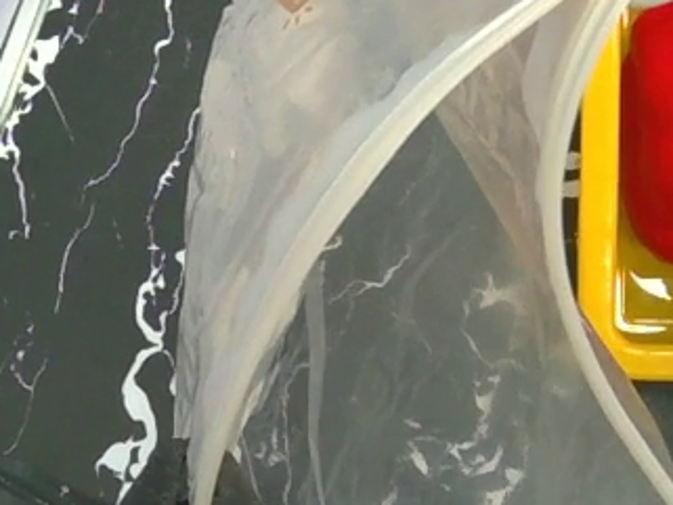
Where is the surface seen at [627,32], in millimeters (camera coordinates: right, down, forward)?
(101, -76, 346)

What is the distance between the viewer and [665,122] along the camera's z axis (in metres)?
0.317

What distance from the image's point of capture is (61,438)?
0.407 meters

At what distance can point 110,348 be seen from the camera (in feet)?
1.338

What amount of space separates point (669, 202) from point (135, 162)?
0.737 ft

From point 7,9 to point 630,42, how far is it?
11.15 inches

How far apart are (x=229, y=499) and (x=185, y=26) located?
34.0 cm

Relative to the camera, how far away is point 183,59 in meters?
0.418

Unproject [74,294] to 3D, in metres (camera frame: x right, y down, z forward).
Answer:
(-0.123, 0.019, 0.414)

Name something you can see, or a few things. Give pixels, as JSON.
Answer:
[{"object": "zip-top bag", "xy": [428, 309]}]

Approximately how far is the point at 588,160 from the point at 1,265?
10.46 inches

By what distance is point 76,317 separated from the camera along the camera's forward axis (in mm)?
412

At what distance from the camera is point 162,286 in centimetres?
40.8

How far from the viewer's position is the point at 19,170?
16.75 inches

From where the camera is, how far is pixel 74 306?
0.413 meters
